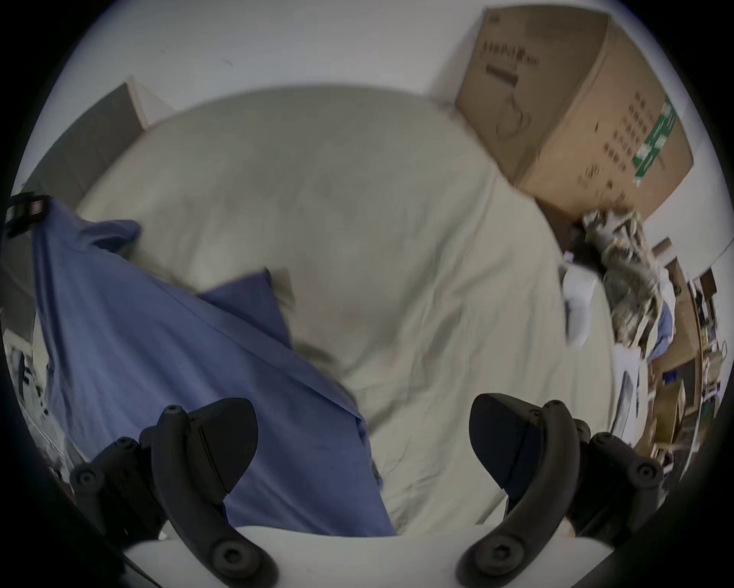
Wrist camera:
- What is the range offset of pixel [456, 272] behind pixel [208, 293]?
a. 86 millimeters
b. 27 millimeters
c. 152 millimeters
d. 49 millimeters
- d
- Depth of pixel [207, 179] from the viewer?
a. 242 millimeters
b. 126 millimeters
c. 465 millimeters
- a
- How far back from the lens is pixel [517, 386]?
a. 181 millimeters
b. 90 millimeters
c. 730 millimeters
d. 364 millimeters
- a
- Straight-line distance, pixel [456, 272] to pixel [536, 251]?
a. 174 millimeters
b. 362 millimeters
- a
